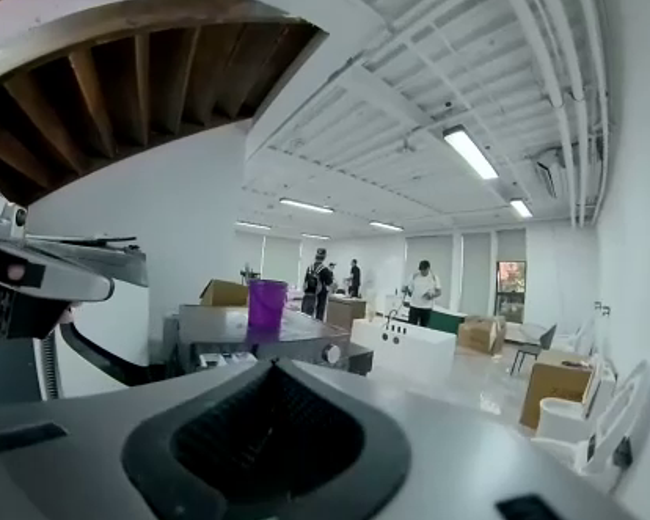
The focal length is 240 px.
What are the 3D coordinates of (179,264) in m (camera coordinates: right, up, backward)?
(-1.200, -0.054, -1.733)

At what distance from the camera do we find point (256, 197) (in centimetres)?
461.1

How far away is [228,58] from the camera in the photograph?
40.14 inches

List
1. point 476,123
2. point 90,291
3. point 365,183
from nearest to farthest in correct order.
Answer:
point 90,291 → point 476,123 → point 365,183

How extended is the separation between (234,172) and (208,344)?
6.069ft

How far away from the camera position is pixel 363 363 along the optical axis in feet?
4.91

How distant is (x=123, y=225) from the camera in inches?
54.80

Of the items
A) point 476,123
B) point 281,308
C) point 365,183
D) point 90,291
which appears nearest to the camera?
point 90,291

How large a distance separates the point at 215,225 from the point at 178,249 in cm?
39.7

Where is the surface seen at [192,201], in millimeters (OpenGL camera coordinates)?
(-1117, 491, -1760)

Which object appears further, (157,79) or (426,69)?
(426,69)

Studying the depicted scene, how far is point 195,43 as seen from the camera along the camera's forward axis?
76.0 centimetres

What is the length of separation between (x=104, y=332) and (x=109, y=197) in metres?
1.43

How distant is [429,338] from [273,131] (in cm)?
318.1

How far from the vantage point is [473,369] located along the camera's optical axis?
3301 millimetres

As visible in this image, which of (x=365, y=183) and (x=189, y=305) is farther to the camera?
(x=365, y=183)

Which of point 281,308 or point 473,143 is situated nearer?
point 281,308

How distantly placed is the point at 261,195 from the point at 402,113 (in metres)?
3.44

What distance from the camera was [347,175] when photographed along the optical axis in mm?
3559

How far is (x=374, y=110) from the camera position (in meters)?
2.06

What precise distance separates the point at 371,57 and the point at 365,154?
1.77 m

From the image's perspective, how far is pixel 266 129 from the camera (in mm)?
2022

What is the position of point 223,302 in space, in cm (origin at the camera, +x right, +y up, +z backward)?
(-68.9, -30.2, -151.9)
